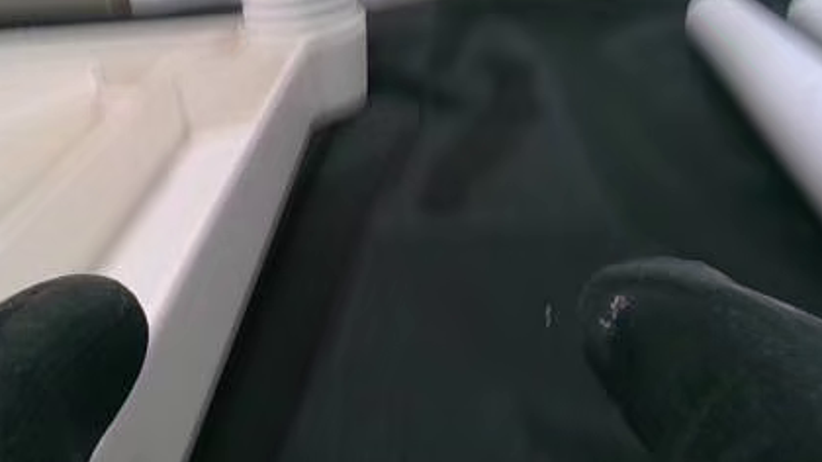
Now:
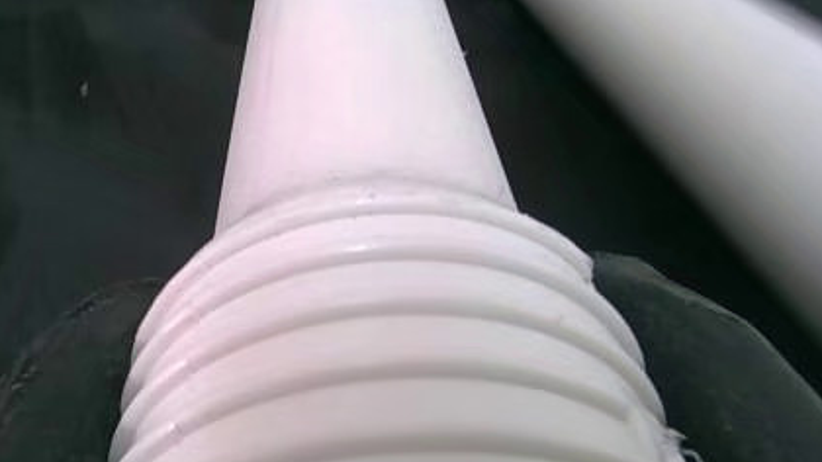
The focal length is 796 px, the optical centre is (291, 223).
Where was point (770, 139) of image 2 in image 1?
out of view
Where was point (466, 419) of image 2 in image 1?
out of view
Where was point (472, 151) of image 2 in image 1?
out of view
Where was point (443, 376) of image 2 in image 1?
out of view
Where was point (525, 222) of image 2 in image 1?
out of view
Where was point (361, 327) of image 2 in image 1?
out of view
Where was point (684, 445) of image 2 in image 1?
out of view
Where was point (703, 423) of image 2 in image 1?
on the gripper
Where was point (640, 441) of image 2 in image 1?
out of view
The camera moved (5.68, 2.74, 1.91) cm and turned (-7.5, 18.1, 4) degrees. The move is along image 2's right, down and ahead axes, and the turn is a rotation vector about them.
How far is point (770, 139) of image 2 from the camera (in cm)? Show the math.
In image 1: out of view, so can't triangulate
Estimated depth ~ 14.0 cm
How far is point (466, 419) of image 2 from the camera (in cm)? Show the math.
In image 1: out of view, so can't triangulate
Estimated depth ~ 5.5 cm
